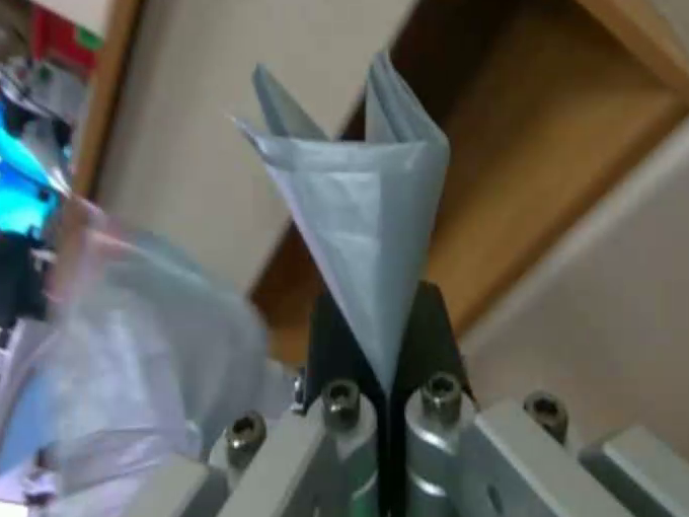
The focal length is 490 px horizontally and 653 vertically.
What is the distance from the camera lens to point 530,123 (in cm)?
49.1

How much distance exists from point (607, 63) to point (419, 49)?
0.308 m

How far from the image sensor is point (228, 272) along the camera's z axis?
464 millimetres

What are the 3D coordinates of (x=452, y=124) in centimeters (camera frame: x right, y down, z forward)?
(13.1, -12.3, 59.7)

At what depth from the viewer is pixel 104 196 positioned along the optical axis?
0.383 metres

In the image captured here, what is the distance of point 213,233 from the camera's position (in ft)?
1.412

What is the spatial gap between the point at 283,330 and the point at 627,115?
1.196 feet

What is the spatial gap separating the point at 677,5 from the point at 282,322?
18.00 inches

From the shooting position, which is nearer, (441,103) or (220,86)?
(220,86)

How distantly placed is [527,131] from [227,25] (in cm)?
31.3

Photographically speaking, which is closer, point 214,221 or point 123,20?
point 123,20

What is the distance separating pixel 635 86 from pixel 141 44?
38.2 cm

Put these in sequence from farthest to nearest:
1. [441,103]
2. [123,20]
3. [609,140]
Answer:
[441,103] > [609,140] > [123,20]

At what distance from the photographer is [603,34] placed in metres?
0.436

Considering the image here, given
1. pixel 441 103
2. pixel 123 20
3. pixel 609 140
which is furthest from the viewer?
pixel 441 103

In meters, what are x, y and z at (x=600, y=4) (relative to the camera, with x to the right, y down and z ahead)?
(0.172, -0.128, 0.328)

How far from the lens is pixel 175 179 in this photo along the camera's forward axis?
0.387 meters

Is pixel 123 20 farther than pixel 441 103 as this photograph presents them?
No

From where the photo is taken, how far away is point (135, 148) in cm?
36.2

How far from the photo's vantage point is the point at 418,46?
0.697 meters

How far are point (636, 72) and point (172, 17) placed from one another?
1.190 ft

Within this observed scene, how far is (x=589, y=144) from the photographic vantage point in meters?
0.429

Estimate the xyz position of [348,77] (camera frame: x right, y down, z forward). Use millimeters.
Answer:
(3, -100, 358)
